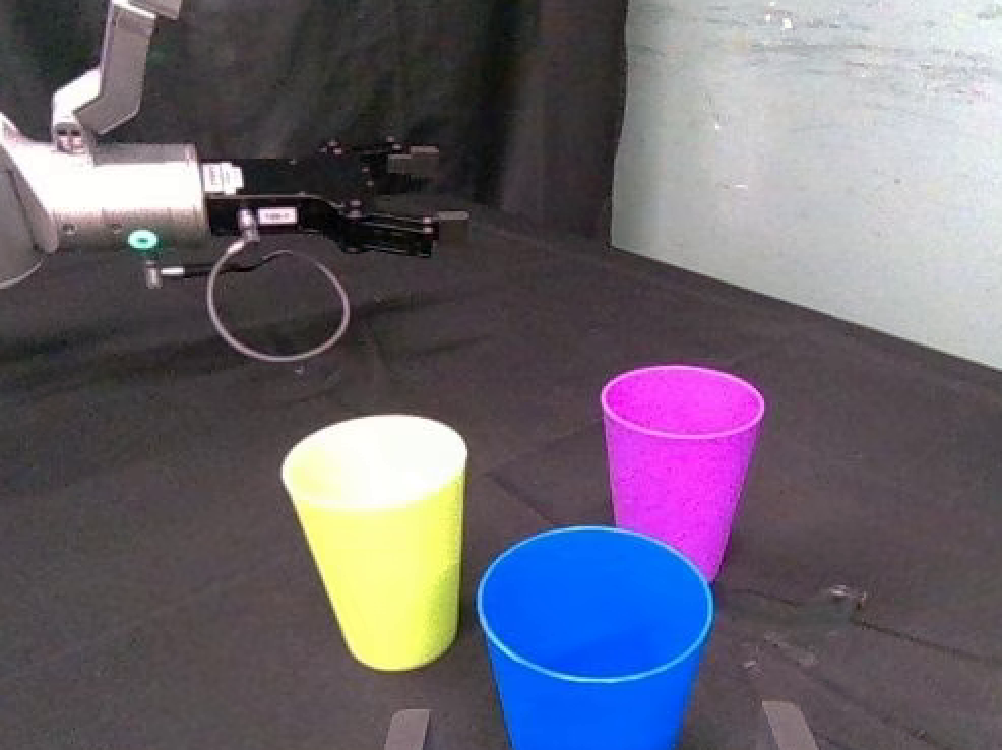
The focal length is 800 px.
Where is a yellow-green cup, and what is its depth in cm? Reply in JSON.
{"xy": [377, 539], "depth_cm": 26.1}
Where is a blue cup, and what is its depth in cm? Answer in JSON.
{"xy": [594, 681], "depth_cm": 18.8}
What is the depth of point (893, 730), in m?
0.28
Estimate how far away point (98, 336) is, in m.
0.60
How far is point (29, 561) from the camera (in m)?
0.37
